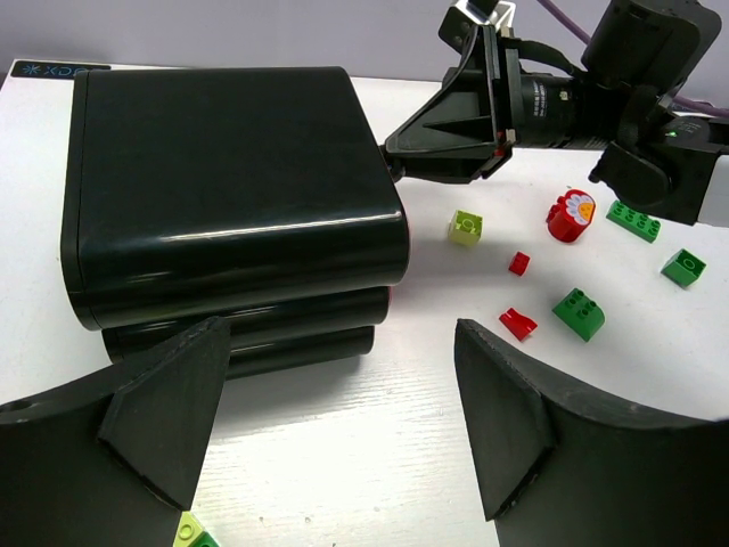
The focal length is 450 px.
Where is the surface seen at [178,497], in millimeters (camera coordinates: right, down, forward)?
(-44, 54, 109)

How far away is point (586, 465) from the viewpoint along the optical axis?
6.3 centimetres

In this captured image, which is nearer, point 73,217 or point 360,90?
point 73,217

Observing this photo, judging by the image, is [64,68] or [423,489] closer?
[423,489]

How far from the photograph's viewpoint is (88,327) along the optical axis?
0.792ft

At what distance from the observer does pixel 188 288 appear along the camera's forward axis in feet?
0.802

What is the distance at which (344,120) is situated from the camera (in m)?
0.312

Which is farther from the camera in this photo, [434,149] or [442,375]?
[442,375]

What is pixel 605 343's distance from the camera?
0.468 m

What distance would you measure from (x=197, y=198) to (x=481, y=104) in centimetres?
21.5

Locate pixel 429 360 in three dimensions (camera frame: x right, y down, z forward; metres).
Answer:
(0.071, 0.079, 0.426)

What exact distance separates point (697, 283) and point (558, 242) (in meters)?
0.178

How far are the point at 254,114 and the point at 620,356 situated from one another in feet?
1.398

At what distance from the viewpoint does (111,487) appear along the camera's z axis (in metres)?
0.080

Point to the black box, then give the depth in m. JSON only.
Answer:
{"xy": [228, 172], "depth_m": 0.269}

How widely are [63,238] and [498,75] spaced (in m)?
0.299

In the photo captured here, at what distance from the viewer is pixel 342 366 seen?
41.0cm

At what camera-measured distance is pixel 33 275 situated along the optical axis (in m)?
0.409
